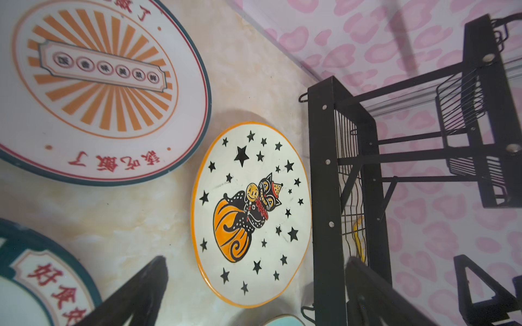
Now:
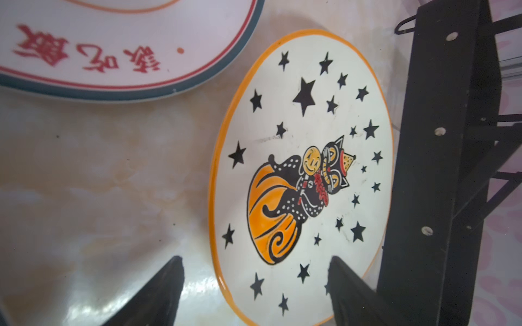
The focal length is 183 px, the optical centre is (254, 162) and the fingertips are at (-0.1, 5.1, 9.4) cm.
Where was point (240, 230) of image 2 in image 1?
[210, 241]
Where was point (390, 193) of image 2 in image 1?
[310, 204]
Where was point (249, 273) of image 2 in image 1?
[219, 268]
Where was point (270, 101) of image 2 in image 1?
[220, 164]
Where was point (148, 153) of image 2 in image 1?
[153, 205]
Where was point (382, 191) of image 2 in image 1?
[305, 203]
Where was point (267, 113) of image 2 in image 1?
[219, 170]
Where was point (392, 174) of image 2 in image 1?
[309, 191]
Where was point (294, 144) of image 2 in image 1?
[239, 184]
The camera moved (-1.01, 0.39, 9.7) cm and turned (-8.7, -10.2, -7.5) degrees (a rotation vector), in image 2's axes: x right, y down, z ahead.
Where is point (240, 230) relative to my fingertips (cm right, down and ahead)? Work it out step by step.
Match in image 1: (210, 241)
Lens distortion: small, but non-square pixels can throw off triangulation
Depth by eye: about 11.7 cm
Right of the camera: about -0.9 cm
Down from the camera: about 4.1 cm
From the fingertips = (right, down, depth) - fingertips = (-0.9, 4.1, 11.7) - (-0.1, 5.1, 9.4) = (-0.8, -1.0, 2.3) cm
Between the fingers? no
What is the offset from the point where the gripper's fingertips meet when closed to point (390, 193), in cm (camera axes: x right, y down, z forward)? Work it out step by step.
Match in image 1: (310, 204)
Lens distortion: small
Without the rotation = (310, 204) rotated by (8.7, 10.2, 7.5) degrees = (341, 187)
Parallax in x = 341 - 390 = -49 px
Pixels from centre = 341 - 254 = 87 px
Depth = (focal length * move right - pixels from centre * move ahead) / parallax = (183 * (-1.01) - 87 * 9.7) / (-49) = (-184.83 - 843.9) / (-49) = -1028.73 / (-49) = 21.0 cm
Right of the camera: about 15.6 cm
Down from the camera: about 3.3 cm
From the fingertips = (right, down, depth) - fingertips = (15.6, 3.3, 21.0) - (-0.1, 5.1, 9.4) = (15.7, -1.8, 11.6) cm
Between the fingers? no
